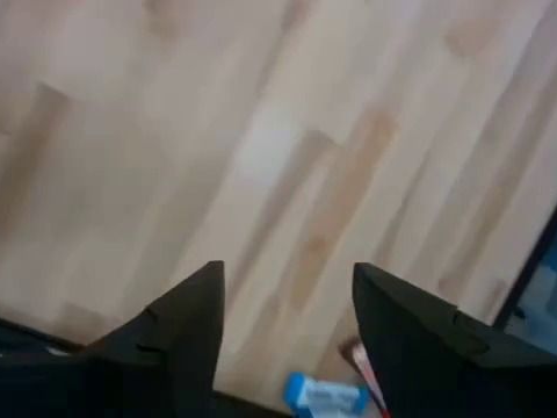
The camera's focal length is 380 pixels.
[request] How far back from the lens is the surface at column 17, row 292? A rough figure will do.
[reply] Looks like 0.32 m.
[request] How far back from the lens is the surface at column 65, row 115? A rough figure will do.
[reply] Looks like 0.31 m.
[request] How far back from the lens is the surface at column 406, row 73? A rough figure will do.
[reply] Looks like 0.38 m.
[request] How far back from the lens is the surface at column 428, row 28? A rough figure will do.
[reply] Looks like 0.38 m.
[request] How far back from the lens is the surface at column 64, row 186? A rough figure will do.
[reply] Looks like 0.31 m.
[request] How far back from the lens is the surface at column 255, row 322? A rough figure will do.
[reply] Looks like 0.38 m.
